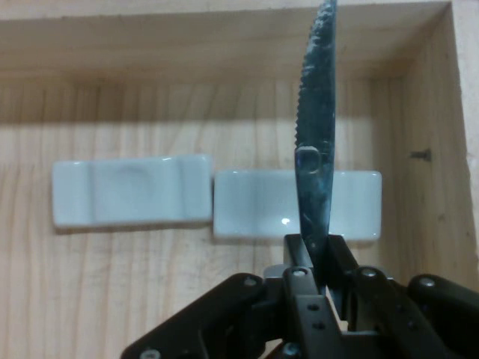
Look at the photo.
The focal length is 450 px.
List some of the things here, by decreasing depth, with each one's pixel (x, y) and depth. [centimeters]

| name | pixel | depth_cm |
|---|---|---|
| white ceramic chopstick rest | [178, 188] | 30.1 |
| white ceramic chopstick rest | [248, 203] | 29.4 |
| metal screw | [426, 155] | 27.4 |
| metal screw | [368, 272] | 13.7 |
| metal screw | [249, 281] | 13.4 |
| metal screw | [427, 282] | 13.3 |

